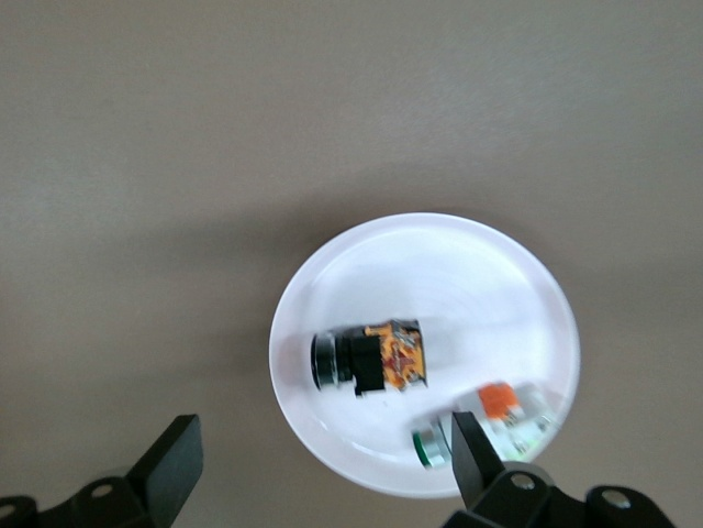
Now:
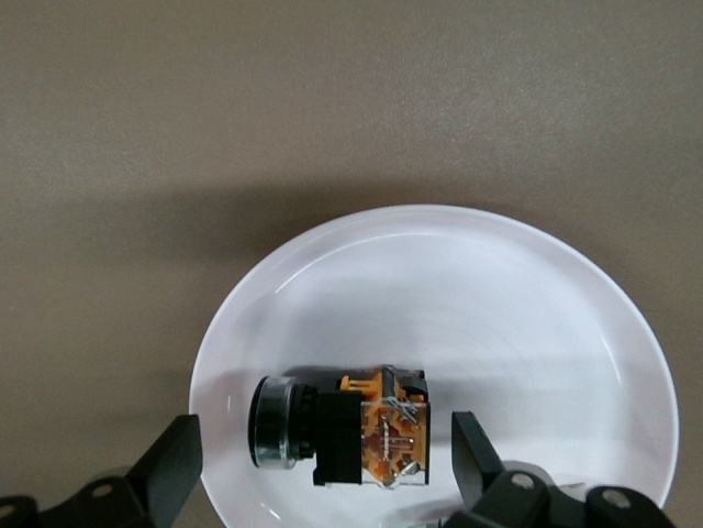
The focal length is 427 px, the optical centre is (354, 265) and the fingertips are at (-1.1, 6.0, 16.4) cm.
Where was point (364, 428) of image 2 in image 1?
[383, 354]
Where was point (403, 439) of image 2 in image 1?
[408, 358]
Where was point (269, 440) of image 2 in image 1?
[326, 371]
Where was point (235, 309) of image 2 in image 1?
[292, 293]
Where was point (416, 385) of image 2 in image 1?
[413, 326]
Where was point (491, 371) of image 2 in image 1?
[461, 314]
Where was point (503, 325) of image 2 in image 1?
[464, 283]
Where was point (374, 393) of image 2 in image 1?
[386, 334]
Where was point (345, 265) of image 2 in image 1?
[359, 256]
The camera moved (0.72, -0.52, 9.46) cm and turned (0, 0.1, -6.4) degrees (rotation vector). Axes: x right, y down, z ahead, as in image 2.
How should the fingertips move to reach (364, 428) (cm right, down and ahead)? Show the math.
Match in image 1: (383, 354)
Lens distortion: small
Corrected for the turn = (383, 354) rotated by (0, -0.1, 6.4) degrees = (372, 357)
Parallax in y = 357 − 428 = -71 px
Pixels from centre = 357 − 265 = 92 px
Depth = (focal length × move down − pixels from centre × move ahead) / parallax = (427 × (-0.52) − 92 × 9.46) / (-71) = (-222.04 − 870.32) / (-71) = -1092.36 / (-71) = 15.4 cm
Right of the camera = (x − centre x) × depth / focal length = (364 − 354) × 15.4 / 427 = 0.4 cm
Down from the camera = (y − centre y) × depth / focal length = (428 − 265) × 15.4 / 427 = 5.9 cm
Offset = (right, down, depth) − fingertips = (0.4, 5.9, 15.4) − (-1.1, 6.0, 16.4) = (1.5, -0.1, -1.0) cm
Would the fingertips close on that exact spot? yes
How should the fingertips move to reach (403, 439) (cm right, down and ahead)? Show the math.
Match in image 1: (408, 358)
Lens distortion: small
Corrected for the turn = (408, 358) rotated by (0, -0.1, 6.4) degrees = (397, 363)
Parallax in y = 363 − 439 = -76 px
Pixels from centre = 363 − 265 = 98 px
Depth = (focal length × move down − pixels from centre × move ahead) / parallax = (427 × (-0.52) − 98 × 9.46) / (-76) = (-222.04 − 927.08) / (-76) = -1149.12 / (-76) = 15.1 cm
Right of the camera = (x − centre x) × depth / focal length = (403 − 354) × 15.1 / 427 = 1.7 cm
Down from the camera = (y − centre y) × depth / focal length = (439 − 265) × 15.1 / 427 = 6.2 cm
Offset = (right, down, depth) − fingertips = (1.7, 6.2, 15.1) − (-1.1, 6.0, 16.4) = (2.8, 0.2, -1.3) cm
Would the fingertips close on that exact spot? maybe
